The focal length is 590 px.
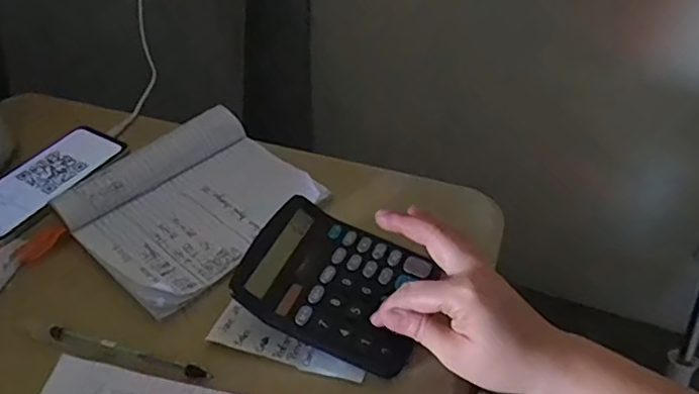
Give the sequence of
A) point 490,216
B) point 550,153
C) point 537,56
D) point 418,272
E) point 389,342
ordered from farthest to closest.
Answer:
point 550,153 > point 537,56 > point 490,216 > point 418,272 > point 389,342

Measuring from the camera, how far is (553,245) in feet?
4.23

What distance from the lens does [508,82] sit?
1136 mm

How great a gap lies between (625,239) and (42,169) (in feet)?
3.53

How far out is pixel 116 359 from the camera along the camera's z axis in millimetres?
437

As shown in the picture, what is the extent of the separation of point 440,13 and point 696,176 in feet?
1.78

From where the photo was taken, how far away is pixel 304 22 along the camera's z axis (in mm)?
1115

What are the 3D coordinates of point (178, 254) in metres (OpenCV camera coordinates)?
(-0.149, 0.050, 0.517)

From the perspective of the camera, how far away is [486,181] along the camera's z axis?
1.27 meters

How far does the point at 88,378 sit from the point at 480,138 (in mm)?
961

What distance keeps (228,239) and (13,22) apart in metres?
0.90

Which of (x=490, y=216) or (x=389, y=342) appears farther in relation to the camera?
(x=490, y=216)

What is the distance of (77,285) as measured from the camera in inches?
19.45

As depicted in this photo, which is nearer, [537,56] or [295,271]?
[295,271]

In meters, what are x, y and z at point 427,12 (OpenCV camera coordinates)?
(0.146, -0.344, 1.104)

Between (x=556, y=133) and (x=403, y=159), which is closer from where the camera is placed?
(x=556, y=133)

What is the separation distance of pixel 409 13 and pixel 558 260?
621 millimetres

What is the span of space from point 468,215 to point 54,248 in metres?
0.37

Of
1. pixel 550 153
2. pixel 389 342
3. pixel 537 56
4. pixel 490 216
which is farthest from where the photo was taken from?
pixel 550 153

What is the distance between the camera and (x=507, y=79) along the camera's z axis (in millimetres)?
1134

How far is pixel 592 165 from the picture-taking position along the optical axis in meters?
1.15

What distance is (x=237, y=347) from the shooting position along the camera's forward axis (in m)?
0.45

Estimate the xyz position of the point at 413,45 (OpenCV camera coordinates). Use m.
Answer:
(0.124, -0.293, 1.147)
